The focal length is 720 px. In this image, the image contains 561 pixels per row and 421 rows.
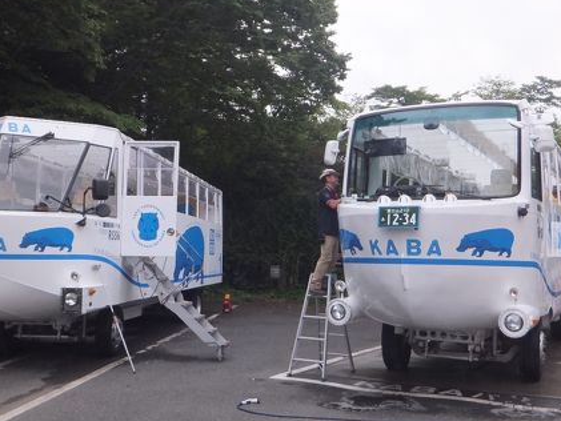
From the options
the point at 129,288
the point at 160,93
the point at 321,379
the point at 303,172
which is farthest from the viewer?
the point at 303,172

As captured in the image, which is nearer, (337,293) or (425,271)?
(425,271)

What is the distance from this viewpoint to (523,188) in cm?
757

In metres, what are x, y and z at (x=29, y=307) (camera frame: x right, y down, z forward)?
(-3.35, 1.29, 9.58)

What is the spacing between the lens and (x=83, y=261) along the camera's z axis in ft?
32.2

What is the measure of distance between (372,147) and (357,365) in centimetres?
366

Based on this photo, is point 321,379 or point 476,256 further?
point 321,379

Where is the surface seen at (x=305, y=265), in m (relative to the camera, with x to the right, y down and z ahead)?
(0.99, 2.17, 28.05)

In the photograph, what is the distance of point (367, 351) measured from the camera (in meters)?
12.4

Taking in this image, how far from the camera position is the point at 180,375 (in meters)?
9.61

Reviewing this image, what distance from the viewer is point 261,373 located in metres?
9.71

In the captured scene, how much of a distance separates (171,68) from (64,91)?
4168 millimetres

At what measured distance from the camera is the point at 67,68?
18921mm

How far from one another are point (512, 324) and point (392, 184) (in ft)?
6.79

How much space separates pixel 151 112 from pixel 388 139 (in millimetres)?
16290

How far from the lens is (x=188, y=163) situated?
85.3 feet

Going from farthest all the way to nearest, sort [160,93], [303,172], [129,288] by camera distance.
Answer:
1. [303,172]
2. [160,93]
3. [129,288]

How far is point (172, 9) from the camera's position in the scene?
1946 centimetres

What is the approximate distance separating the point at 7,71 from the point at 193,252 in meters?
5.96

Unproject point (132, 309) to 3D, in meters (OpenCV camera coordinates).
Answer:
(-2.52, 1.69, 12.19)

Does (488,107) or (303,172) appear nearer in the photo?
(488,107)

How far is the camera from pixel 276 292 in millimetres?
26696

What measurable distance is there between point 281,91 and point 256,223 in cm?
714
